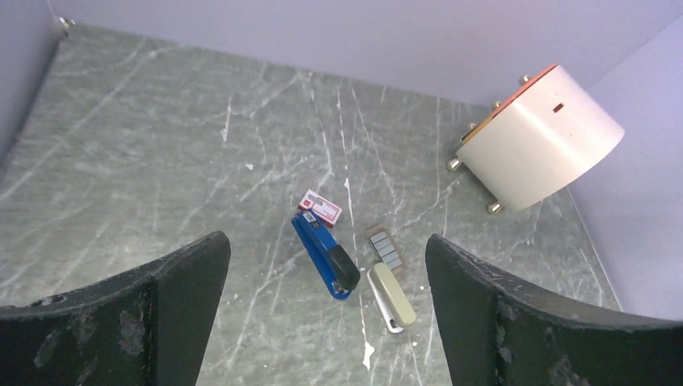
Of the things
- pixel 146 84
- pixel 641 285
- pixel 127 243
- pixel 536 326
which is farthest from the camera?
pixel 641 285

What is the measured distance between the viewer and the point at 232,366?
45.1cm

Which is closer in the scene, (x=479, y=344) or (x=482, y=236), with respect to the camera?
(x=479, y=344)

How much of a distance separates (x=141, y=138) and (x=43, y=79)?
0.19m

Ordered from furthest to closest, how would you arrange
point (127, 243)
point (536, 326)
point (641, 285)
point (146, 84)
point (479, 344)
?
point (641, 285)
point (146, 84)
point (127, 243)
point (479, 344)
point (536, 326)

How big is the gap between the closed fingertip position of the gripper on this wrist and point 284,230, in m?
0.43

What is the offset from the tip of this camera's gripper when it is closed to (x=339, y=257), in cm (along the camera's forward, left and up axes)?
(36.7, -0.4, -7.5)

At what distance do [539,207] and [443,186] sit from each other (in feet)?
0.86

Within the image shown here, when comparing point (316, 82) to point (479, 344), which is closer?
point (479, 344)

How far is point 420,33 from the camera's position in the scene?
717 millimetres

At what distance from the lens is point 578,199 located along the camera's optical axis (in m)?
0.90

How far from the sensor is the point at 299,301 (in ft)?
1.71

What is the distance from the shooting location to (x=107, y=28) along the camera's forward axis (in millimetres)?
640

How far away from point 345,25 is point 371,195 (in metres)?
0.34

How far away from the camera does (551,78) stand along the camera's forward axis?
588mm

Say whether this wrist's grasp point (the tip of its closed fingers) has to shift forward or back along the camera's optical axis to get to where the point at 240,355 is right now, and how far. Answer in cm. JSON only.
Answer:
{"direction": "forward", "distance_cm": 31.1}

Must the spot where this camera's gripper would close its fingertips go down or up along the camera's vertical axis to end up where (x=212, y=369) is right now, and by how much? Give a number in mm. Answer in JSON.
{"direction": "down", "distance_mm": 206}

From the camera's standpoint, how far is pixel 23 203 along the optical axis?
0.46 meters

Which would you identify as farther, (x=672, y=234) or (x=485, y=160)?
(x=672, y=234)

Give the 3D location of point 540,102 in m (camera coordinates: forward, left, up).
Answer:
(0.574, -0.333, 0.154)

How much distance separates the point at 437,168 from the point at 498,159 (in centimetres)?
14.4

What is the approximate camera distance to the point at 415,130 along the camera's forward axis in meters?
0.79

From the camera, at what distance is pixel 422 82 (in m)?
0.84

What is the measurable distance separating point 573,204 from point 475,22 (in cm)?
50.6

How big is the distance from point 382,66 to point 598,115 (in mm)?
427

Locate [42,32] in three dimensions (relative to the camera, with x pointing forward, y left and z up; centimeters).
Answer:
(58.0, 50.3, 27.4)

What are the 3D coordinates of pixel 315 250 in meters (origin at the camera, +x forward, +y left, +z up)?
(0.550, 0.040, -0.088)
